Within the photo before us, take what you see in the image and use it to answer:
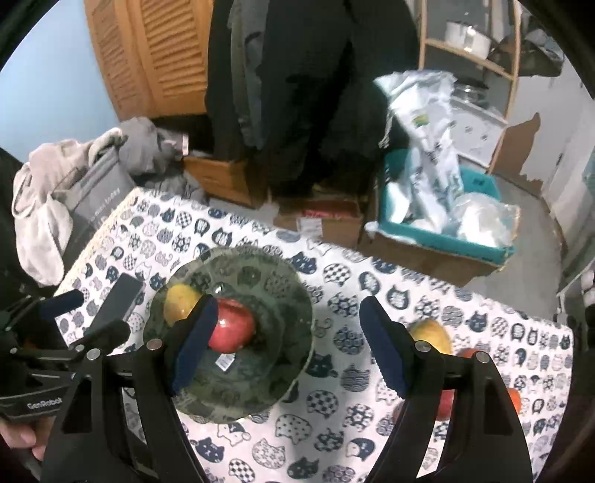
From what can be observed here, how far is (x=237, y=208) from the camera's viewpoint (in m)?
0.951

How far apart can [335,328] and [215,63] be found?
23.97 inches

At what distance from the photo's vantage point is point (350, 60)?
0.347m

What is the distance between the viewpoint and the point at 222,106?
1.628 feet

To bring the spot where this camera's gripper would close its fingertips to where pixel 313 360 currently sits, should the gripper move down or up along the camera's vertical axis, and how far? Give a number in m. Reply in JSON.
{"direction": "down", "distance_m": 0.110}

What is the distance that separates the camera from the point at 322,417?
0.677 feet

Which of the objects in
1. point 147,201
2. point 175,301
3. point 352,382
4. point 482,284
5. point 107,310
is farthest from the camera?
point 482,284

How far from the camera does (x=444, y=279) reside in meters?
0.473

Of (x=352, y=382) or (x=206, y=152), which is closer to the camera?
(x=352, y=382)

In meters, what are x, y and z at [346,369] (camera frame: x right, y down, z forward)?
(0.072, 0.159, 0.244)

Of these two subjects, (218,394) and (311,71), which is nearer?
(218,394)

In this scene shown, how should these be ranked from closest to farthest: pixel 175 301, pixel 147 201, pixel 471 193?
1. pixel 175 301
2. pixel 471 193
3. pixel 147 201

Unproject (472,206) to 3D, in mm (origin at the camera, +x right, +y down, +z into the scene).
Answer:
(406, -74, 379)

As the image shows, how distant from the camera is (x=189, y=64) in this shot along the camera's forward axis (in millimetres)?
492

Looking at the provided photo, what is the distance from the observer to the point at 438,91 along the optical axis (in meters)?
0.341

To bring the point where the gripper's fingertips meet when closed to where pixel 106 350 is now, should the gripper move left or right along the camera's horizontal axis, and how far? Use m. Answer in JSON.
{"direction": "left", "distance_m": 0.117}

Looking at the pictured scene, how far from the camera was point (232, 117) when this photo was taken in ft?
1.671

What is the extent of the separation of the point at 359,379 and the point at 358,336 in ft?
0.191

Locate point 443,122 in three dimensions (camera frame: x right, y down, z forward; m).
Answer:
(0.361, -0.273, 0.387)

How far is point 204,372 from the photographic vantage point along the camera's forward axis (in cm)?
27.0

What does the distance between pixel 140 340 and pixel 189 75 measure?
71.9 cm

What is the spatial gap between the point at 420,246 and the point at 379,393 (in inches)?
12.03

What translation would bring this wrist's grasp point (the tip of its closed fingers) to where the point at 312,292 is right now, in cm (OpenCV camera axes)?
(3.3, 3.5, 17.7)

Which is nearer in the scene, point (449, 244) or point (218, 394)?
point (218, 394)

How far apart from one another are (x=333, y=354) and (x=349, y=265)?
130 millimetres

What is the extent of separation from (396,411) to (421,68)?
2.397 feet

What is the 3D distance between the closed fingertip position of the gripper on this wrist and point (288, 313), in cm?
18.3
